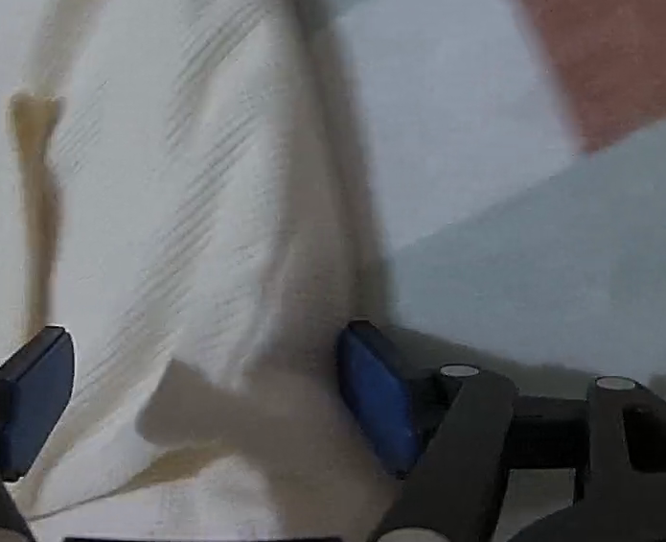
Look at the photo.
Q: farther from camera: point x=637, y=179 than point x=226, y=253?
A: no
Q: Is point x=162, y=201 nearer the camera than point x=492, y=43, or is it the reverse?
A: Point x=492, y=43 is closer.
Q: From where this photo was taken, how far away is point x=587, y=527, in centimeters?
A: 6.5 cm.
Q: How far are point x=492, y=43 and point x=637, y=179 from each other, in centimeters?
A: I'd say 4.6 cm.
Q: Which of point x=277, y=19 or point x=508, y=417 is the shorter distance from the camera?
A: point x=508, y=417
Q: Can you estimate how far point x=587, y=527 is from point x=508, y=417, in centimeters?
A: Straight line: 2.8 cm.
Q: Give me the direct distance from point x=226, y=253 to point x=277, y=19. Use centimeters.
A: About 6.0 cm.
